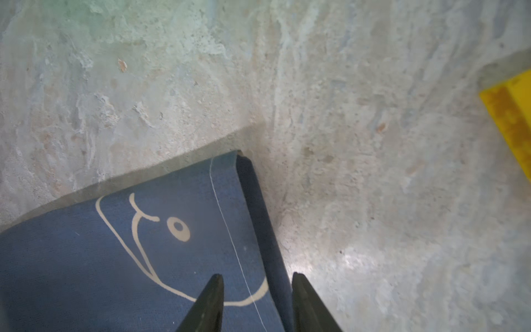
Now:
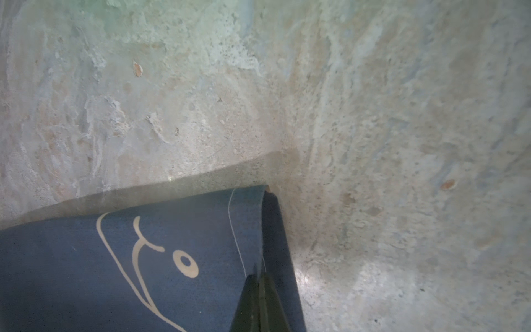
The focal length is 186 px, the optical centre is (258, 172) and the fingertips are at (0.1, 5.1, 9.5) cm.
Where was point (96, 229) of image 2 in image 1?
[96, 211]
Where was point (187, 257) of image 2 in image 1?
[179, 222]
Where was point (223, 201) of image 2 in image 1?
[205, 169]
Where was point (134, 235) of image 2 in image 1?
[131, 210]
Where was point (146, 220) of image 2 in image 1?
[140, 195]
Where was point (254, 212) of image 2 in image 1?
[231, 172]
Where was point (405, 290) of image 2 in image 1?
[359, 221]
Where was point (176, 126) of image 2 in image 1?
[160, 111]
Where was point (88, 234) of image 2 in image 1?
[90, 216]
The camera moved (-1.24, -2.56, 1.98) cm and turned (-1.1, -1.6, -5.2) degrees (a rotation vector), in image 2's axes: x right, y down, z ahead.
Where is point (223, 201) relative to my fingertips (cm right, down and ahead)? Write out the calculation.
In image 1: (205, 169)
Lens distortion: small
With the camera's turn undone = (205, 169) rotated by (1.1, 1.6, 5.2) degrees = (211, 161)
Parallax in y = 161 - 201 = -40 px
Pixels from centre = 161 - 172 = -11 px
Depth = (focal length × move down - pixels from centre × move ahead) / parallax = (186 × (-2.56) - (-11) × 1.98) / (-40) = (-476.16 - (-21.78)) / (-40) = -454.38 / (-40) = 11.4 cm
Right of the camera ≈ -2.2 cm
Down from the camera ≈ 1.6 cm
From the fingertips = (right, down, depth) - fingertips = (-2.2, 1.6, 11.4) - (0.1, 5.1, 9.5) = (-2.3, -3.5, 1.9) cm
Would the fingertips close on that exact spot? no
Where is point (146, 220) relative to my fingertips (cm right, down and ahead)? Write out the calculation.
In image 1: (140, 195)
Lens distortion: small
With the camera's turn undone = (140, 195) rotated by (1.1, 1.6, 5.2) degrees = (146, 181)
Parallax in y = 181 - 220 = -39 px
Pixels from centre = 181 - 172 = 9 px
Depth = (focal length × move down - pixels from centre × move ahead) / parallax = (186 × (-2.56) - 9 × 1.98) / (-39) = (-476.16 - 17.82) / (-39) = -493.98 / (-39) = 12.7 cm
Right of the camera ≈ -7.6 cm
Down from the camera ≈ 3.0 cm
From the fingertips = (right, down, depth) - fingertips = (-7.6, 3.0, 12.7) - (0.1, 5.1, 9.5) = (-7.7, -2.1, 3.2) cm
Would the fingertips close on that exact spot? no
